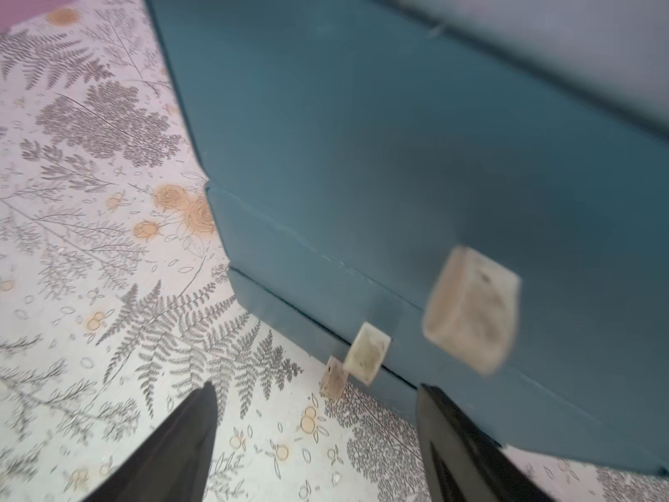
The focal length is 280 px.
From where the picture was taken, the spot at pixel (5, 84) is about 0.29 metres away.
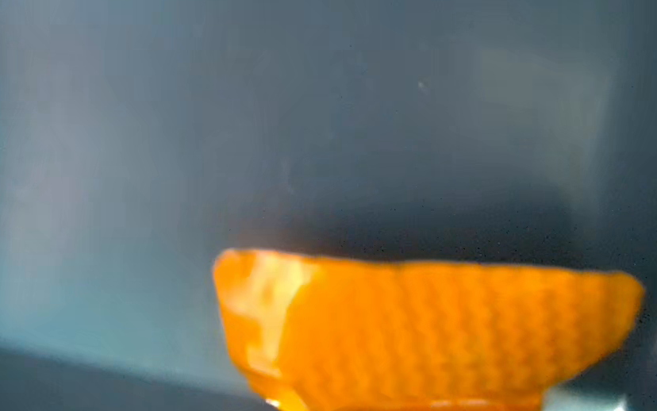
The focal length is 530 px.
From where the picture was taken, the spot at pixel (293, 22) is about 0.10 metres away.
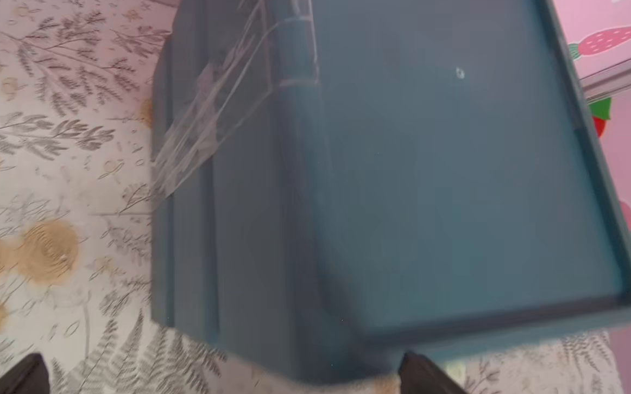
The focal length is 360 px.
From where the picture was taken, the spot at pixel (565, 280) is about 0.19 metres away.
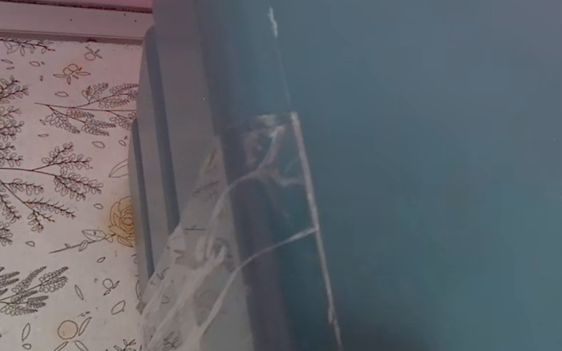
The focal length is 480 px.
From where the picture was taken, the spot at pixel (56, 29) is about 0.33 metres away.
